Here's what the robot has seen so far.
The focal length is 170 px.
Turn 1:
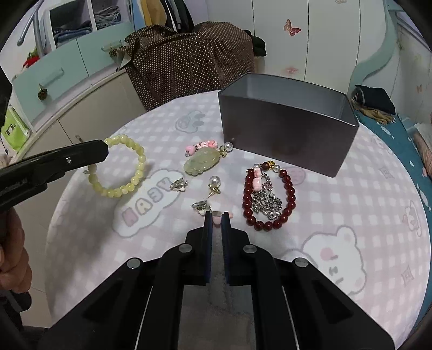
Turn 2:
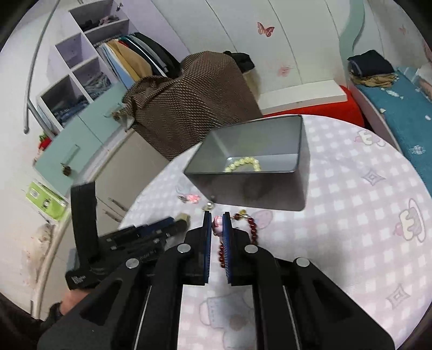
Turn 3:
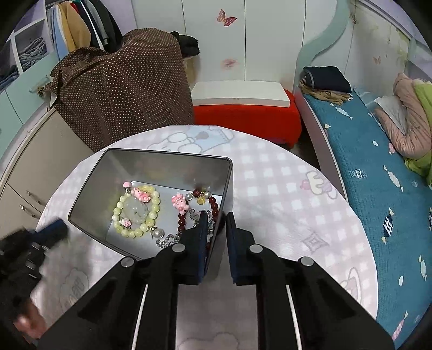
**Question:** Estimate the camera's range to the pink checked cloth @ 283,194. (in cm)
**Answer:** 18.1 cm

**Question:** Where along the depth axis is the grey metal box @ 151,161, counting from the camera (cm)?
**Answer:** 16.0 cm

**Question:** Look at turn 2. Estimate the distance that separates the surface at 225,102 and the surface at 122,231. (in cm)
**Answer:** 69.7 cm

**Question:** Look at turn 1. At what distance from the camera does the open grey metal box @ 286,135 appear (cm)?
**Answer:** 14.8 cm

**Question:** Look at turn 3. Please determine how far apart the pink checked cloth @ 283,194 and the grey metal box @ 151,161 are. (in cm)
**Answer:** 14.9 cm

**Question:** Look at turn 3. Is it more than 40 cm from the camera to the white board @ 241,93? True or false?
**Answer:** True

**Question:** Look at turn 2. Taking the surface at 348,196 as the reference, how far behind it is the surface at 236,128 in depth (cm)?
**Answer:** 8.9 cm

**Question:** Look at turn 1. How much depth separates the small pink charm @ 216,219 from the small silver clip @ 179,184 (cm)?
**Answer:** 2.5 cm

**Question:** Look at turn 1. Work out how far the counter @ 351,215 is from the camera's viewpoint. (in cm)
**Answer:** 11.9 cm

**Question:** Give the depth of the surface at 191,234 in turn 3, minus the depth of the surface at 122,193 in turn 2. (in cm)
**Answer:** -67.2 cm

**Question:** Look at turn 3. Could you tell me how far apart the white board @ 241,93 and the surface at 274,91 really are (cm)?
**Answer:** 21.6 cm

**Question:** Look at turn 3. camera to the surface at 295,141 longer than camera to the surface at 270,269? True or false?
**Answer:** True

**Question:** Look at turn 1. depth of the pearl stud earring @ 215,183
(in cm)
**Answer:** 16.3 cm

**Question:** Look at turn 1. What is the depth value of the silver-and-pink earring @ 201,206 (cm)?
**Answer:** 15.2 cm

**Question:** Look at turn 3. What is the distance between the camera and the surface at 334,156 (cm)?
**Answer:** 58.3 cm

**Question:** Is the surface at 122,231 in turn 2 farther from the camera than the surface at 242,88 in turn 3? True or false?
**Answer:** False

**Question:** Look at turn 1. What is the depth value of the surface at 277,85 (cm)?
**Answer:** 19.2 cm

